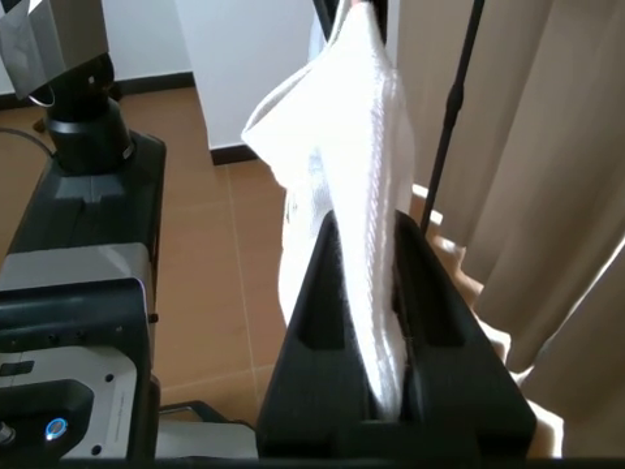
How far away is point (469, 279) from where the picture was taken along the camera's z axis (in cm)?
151.4

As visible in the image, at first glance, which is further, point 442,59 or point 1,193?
point 1,193

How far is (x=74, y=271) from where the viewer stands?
445 millimetres

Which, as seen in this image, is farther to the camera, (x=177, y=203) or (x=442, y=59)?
(x=177, y=203)

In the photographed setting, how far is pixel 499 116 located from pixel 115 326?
3.538 ft

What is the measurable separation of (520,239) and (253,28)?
4.263 ft

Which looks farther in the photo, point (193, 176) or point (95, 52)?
point (193, 176)

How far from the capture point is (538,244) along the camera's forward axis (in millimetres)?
1084

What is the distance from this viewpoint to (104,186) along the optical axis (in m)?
0.53

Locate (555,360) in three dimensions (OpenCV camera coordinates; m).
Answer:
(0.697, 0.361, 1.142)

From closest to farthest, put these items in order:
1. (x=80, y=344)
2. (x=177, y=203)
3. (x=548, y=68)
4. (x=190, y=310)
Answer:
1. (x=80, y=344)
2. (x=548, y=68)
3. (x=190, y=310)
4. (x=177, y=203)

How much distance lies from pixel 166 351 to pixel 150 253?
1015 mm

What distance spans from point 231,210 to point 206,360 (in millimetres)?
701

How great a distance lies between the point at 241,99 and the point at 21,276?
5.236ft

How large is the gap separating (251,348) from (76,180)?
0.98 meters

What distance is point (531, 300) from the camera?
118.9cm

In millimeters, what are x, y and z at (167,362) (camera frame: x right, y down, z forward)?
(-461, 412, 1359)

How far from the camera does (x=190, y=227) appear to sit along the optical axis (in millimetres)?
1776

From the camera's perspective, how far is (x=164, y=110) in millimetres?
2415

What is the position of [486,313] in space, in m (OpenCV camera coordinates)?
(0.597, 0.271, 1.389)

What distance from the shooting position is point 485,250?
138.7cm

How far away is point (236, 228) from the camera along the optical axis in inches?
69.75

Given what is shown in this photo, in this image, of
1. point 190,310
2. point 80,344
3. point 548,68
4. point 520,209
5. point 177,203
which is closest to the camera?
point 80,344
